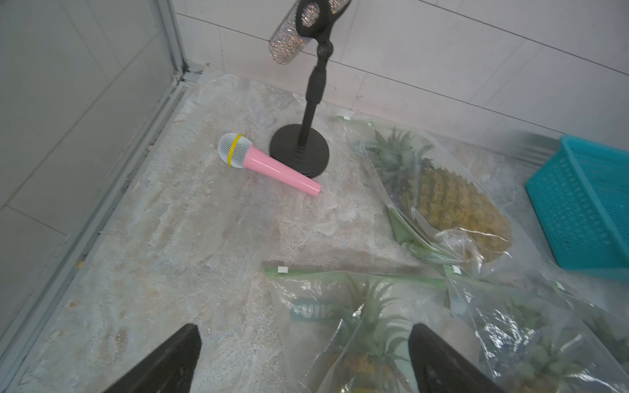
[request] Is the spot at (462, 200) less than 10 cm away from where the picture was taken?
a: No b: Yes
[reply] a
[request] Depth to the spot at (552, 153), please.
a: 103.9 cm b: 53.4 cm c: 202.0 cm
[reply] b
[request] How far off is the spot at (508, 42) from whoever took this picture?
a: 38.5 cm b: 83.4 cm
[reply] a
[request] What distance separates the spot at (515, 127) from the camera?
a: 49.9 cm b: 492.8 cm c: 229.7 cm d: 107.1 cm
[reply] a
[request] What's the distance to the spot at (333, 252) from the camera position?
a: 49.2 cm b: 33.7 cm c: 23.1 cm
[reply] b
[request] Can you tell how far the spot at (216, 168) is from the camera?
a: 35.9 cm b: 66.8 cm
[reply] a
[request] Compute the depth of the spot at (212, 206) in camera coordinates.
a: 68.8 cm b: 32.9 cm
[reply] b
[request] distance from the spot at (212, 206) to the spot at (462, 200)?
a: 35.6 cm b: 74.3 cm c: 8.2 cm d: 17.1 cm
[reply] a
